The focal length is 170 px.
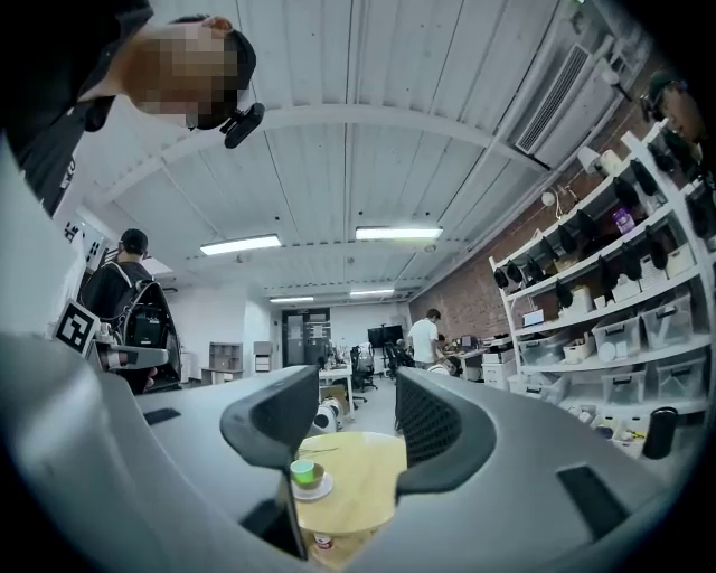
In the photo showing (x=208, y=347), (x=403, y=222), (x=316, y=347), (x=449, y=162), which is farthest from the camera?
(x=316, y=347)

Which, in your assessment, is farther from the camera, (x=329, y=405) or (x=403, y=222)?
(x=403, y=222)

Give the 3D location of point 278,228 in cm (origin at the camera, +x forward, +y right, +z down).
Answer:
(243.7, -120.4, -87.4)

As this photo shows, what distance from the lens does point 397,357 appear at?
424.1 centimetres

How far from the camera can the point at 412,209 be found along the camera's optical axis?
7.575 ft

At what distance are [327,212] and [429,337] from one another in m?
2.41

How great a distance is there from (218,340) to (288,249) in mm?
2959

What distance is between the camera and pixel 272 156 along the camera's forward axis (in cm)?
136.8

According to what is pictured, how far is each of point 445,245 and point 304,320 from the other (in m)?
4.52

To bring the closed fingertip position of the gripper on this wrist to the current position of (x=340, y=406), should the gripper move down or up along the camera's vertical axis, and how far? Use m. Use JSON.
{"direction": "down", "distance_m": 1.713}

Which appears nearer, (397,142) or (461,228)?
(397,142)

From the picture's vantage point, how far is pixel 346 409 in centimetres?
248.5

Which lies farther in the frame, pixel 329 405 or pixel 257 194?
pixel 329 405

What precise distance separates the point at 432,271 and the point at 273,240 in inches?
165.78

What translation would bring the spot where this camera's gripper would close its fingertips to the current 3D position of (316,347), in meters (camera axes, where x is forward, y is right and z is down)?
(4.895, -1.208, 1.898)

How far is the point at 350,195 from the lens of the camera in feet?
6.58

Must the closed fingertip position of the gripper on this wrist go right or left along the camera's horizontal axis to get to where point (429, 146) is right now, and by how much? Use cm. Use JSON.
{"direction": "right", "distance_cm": 77.5}

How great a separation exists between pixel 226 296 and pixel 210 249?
246.2cm

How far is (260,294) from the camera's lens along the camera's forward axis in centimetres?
461.7

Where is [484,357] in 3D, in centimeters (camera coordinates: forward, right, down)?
(213.5, 202.3, 113.6)

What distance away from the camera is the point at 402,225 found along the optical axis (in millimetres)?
2646

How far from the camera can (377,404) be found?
113.27 inches

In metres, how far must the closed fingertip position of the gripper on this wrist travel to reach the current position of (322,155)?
1.95

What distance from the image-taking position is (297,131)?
1.19 m

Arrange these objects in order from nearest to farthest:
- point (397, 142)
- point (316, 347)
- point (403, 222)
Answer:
point (397, 142)
point (403, 222)
point (316, 347)

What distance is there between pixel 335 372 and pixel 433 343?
169.6 centimetres

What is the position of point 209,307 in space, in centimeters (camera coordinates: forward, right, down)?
(362.4, -382.3, 59.1)
